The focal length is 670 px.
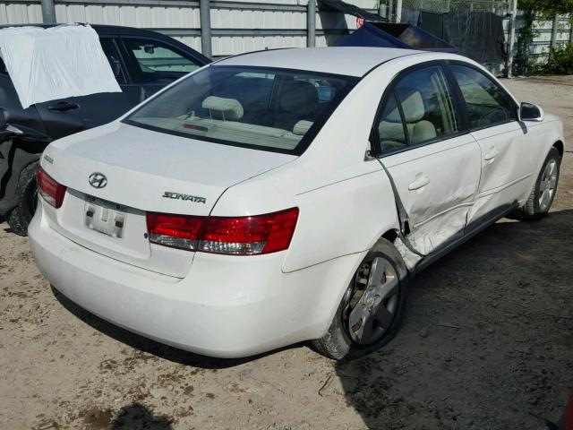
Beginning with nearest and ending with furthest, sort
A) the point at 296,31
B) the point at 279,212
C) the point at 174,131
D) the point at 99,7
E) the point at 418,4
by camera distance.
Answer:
1. the point at 279,212
2. the point at 174,131
3. the point at 99,7
4. the point at 296,31
5. the point at 418,4

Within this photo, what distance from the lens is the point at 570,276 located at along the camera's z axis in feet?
15.3

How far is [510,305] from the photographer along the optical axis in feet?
13.8

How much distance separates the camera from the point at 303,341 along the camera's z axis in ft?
11.3

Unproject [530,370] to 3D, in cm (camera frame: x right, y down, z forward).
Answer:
(125, 80, 343)

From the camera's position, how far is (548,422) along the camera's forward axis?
116 inches

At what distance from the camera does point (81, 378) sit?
3.33m

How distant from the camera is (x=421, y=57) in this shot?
13.5 feet

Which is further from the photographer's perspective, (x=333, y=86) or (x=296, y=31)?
(x=296, y=31)

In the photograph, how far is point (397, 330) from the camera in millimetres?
3760

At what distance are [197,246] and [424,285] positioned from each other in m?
2.16

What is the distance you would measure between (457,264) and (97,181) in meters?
2.83

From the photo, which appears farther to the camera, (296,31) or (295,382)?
(296,31)

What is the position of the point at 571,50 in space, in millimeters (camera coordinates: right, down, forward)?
(9269, -5340, 21734)

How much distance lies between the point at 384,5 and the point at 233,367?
14.0 metres

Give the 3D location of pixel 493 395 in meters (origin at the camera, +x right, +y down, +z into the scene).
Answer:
(0.99, 0.86, 3.21)

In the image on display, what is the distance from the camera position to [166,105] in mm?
3980

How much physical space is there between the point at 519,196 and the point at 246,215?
3.27 metres

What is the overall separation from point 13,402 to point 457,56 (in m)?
3.48

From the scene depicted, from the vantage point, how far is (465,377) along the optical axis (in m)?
3.36

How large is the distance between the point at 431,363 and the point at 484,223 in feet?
5.31

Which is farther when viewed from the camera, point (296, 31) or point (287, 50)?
point (296, 31)

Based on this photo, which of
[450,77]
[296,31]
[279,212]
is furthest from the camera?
[296,31]
